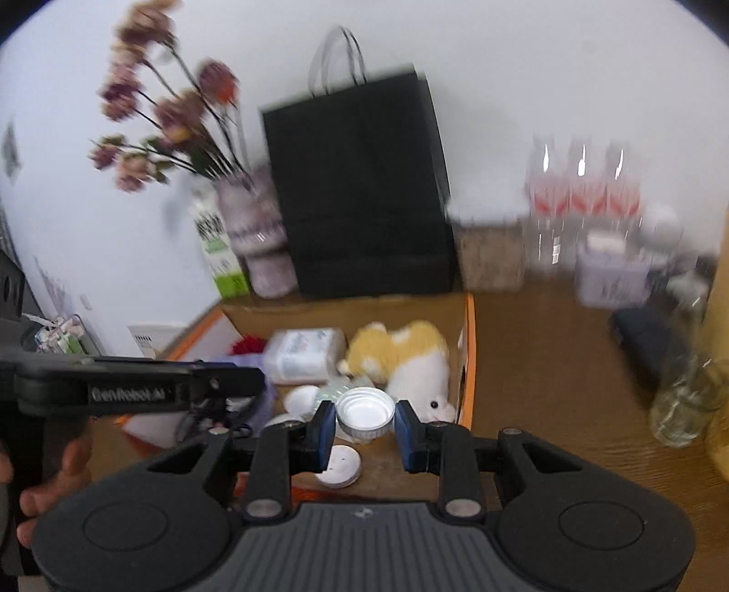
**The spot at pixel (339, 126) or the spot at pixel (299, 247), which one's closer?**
spot at pixel (339, 126)

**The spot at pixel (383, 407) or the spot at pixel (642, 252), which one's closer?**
spot at pixel (383, 407)

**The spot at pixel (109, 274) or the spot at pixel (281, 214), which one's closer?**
spot at pixel (281, 214)

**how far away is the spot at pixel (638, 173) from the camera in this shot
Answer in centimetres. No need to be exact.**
35

